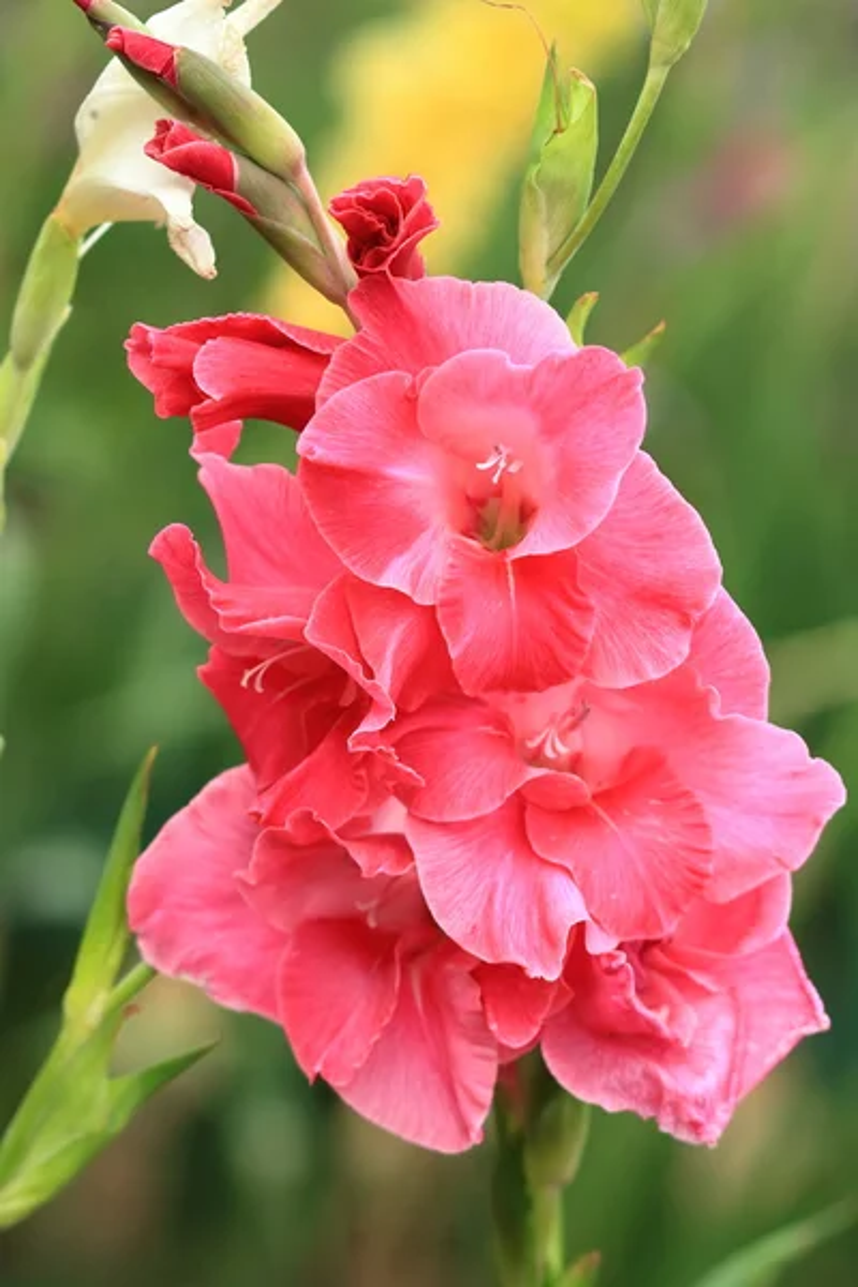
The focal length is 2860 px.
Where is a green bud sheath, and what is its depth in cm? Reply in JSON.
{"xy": [556, 172], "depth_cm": 62.0}
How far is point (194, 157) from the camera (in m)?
0.576
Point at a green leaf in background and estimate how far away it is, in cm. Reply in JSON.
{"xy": [108, 912], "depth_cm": 67.9}
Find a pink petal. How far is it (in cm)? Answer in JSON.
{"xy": [206, 901], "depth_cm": 65.4}
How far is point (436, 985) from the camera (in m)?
0.632
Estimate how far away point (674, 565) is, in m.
0.575
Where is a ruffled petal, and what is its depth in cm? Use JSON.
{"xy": [440, 327], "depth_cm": 58.0}
